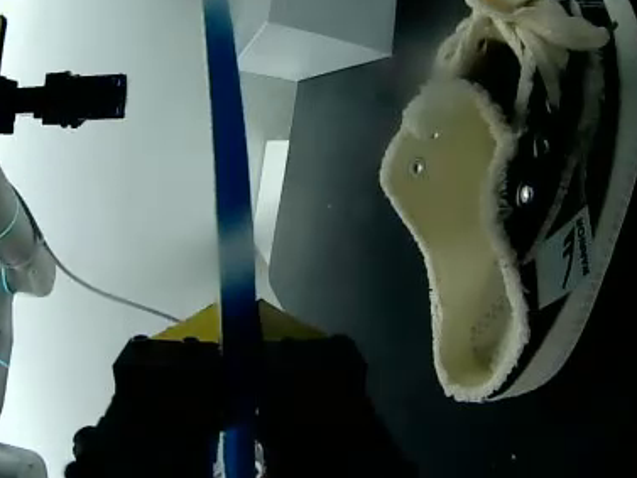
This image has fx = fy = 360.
est. distance the point at x=335, y=215 to the insole seen at x=227, y=198: 38.2 cm
lens-to-insole seen at x=227, y=198 distance: 8.2 cm
camera depth of the point at x=129, y=196: 133.2 cm
depth to the point at x=32, y=63: 101.7 cm
est. distance the point at x=32, y=63 to the point at x=193, y=139: 83.5 cm
more remote of the point at x=335, y=215 and the point at x=151, y=287: the point at x=151, y=287
camera depth of the point at x=193, y=139: 136.0 cm
more distant: the point at x=78, y=262 or the point at x=294, y=32: the point at x=78, y=262
